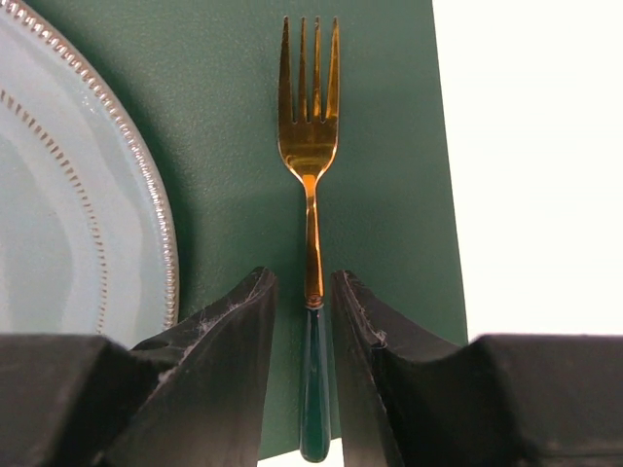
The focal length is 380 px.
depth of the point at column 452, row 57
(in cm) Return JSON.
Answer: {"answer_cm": 16.1}
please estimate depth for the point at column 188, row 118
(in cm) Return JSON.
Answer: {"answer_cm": 14.8}
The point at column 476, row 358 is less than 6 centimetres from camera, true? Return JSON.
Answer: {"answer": true}
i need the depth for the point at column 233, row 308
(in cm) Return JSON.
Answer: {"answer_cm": 9.8}
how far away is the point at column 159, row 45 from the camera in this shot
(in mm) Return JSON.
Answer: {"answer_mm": 141}
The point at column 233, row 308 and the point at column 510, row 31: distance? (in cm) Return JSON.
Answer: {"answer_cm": 16.2}
